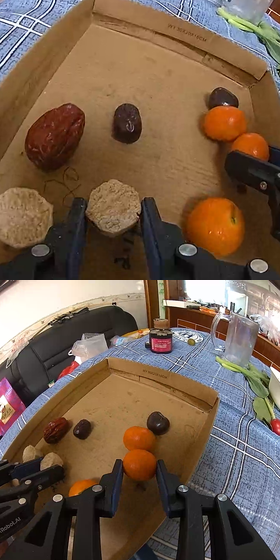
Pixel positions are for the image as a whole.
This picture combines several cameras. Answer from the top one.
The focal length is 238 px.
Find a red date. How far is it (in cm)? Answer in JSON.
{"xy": [55, 134], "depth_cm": 12.5}
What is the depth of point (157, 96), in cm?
19.1
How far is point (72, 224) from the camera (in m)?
0.093
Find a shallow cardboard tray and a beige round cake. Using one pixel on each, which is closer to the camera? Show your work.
Shallow cardboard tray: pixel (177, 32), depth ≈ 21.7 cm
Beige round cake: pixel (113, 204), depth ≈ 11.2 cm
Depths: 11.2 < 21.7
Answer: beige round cake
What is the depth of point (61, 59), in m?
0.187
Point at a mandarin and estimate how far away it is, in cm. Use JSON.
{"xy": [214, 225], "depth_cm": 11.2}
